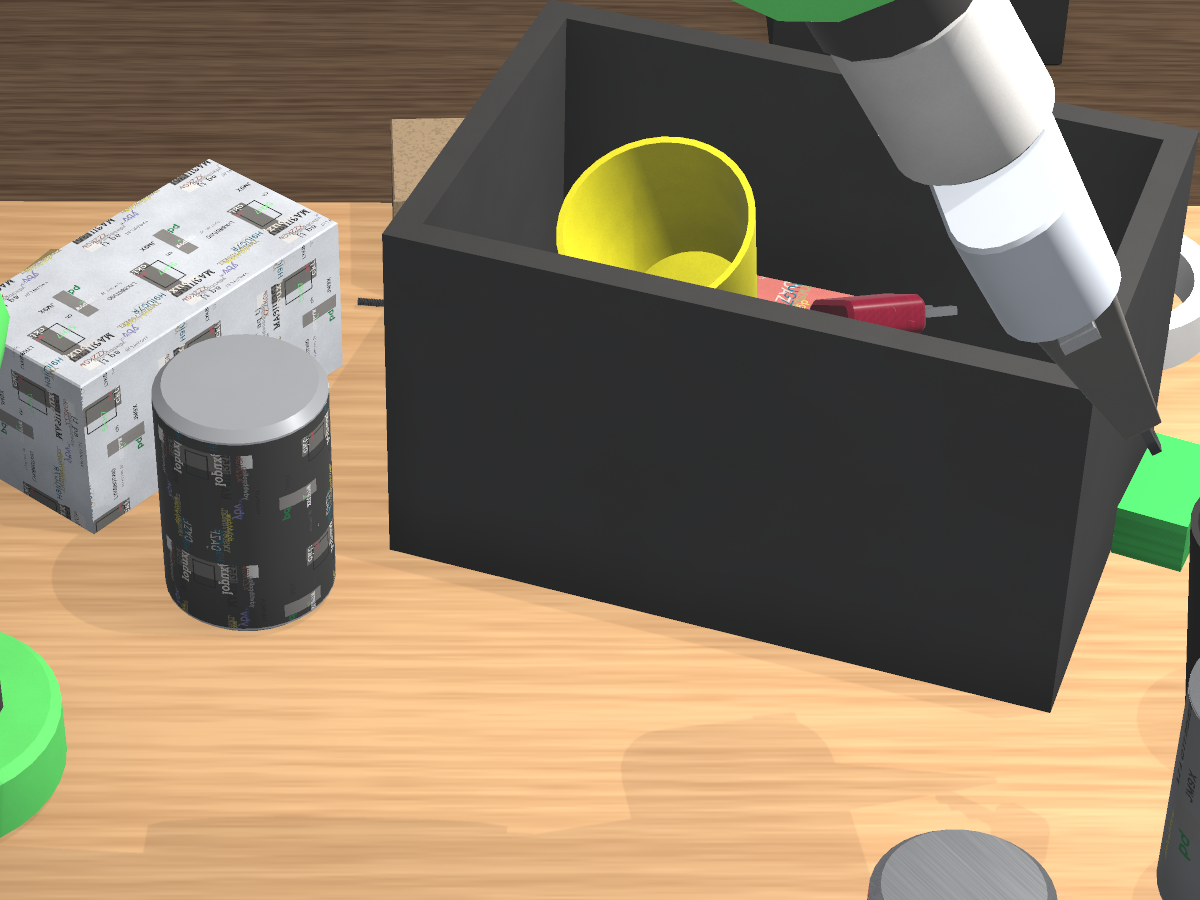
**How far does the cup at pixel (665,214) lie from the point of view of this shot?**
1.52 m

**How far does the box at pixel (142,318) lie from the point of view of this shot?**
1.51 m

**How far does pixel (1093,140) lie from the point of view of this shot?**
1.50 m

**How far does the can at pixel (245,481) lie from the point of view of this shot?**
1.42 m

